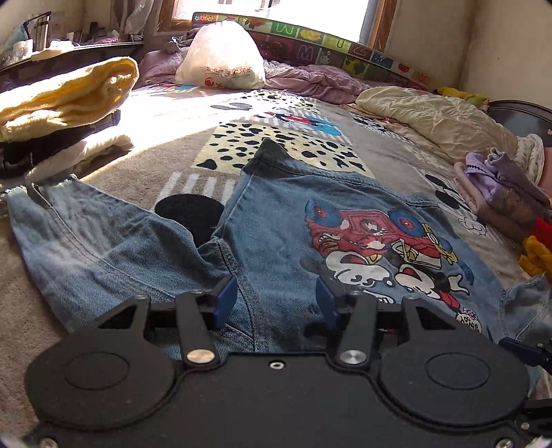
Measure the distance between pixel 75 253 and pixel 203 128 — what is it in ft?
0.893

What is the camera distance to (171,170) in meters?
0.251

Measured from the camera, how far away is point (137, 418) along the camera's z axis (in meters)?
0.035

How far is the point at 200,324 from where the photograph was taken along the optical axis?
7.6 centimetres

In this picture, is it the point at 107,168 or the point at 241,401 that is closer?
the point at 241,401

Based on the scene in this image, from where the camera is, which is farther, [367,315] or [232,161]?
[232,161]

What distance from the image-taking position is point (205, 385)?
0.050 m

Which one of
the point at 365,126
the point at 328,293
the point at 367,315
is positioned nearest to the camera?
the point at 367,315

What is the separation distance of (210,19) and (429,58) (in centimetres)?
150.2

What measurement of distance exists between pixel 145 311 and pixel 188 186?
174 mm

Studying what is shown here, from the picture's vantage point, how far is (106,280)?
0.122 meters

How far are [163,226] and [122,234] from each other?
3.2 centimetres

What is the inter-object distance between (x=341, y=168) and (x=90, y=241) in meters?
0.293

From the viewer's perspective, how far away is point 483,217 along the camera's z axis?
0.327m

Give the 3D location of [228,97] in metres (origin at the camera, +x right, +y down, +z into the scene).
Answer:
(-0.104, -0.267, 0.500)

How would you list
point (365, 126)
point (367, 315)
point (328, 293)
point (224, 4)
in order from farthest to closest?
point (224, 4) > point (365, 126) > point (328, 293) > point (367, 315)

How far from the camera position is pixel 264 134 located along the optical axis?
1.196ft

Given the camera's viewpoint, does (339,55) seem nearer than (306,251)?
No

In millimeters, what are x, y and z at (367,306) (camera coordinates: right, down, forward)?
(33, 31, 87)

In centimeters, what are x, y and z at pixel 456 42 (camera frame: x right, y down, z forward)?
(134.9, -134.6, 120.6)

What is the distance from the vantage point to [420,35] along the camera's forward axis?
1223 millimetres

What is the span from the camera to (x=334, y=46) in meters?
0.974

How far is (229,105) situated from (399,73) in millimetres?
1021
